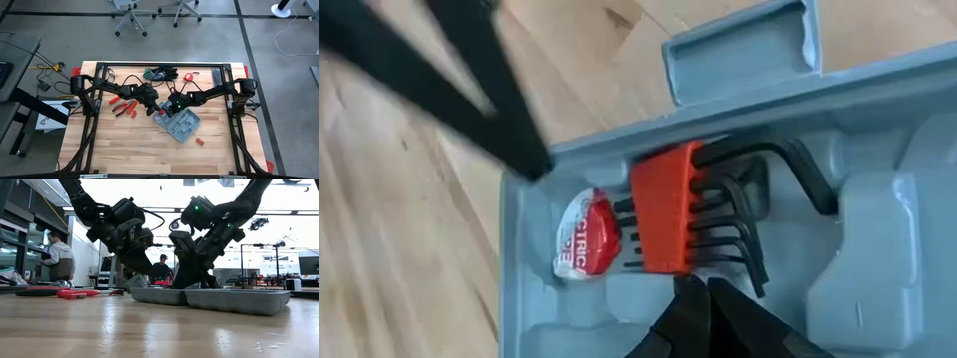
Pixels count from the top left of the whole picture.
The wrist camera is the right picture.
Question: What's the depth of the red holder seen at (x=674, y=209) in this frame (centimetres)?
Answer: 11.2

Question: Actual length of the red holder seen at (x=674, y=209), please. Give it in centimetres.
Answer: 3.4

